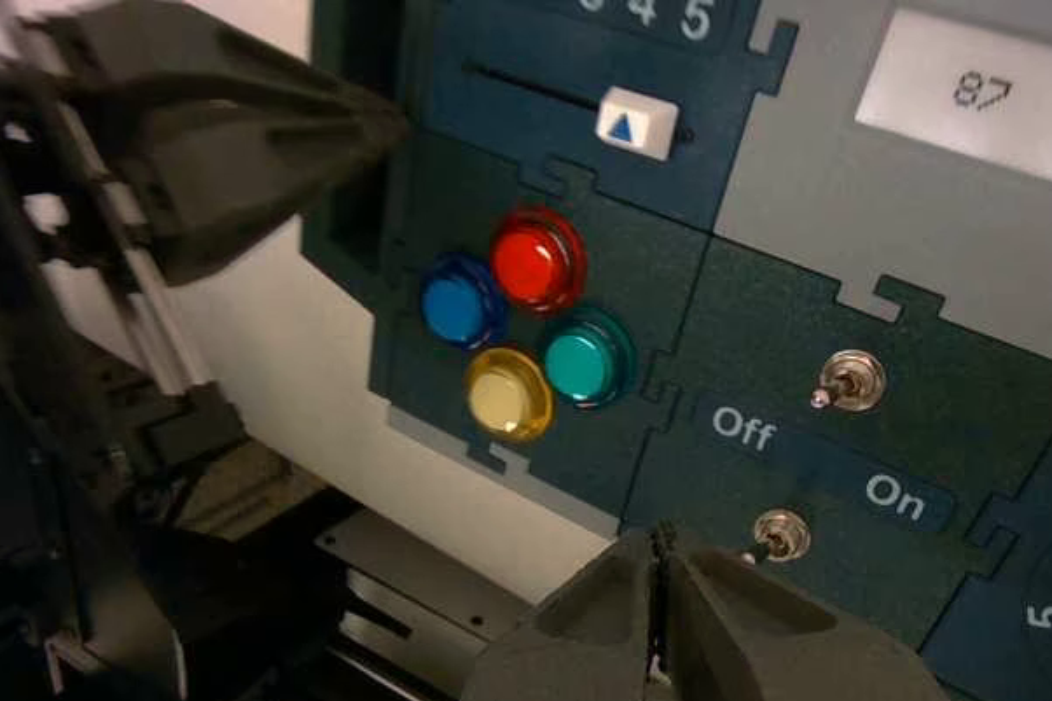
Query: To pick up the top switch near (850,383), how wide is it across?
Result: Roughly 1.7 cm.
Query: what is distance between the top switch near (850,383) and the display near (988,91)
Result: I'd say 7.7 cm.
Query: Guess how far the top switch near (850,383) is from the lens.
Result: Approximately 20.3 cm.
